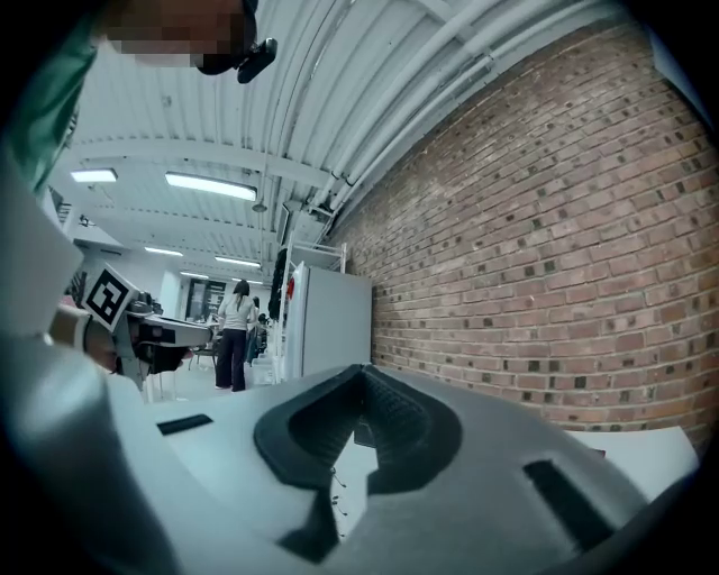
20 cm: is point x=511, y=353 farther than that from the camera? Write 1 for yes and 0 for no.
1
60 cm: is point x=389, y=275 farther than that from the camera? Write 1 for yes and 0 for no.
1
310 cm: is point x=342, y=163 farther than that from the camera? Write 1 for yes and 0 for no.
0
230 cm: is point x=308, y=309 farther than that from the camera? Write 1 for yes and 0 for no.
0
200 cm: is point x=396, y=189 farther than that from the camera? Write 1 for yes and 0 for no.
0
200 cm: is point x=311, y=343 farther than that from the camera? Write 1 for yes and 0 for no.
0
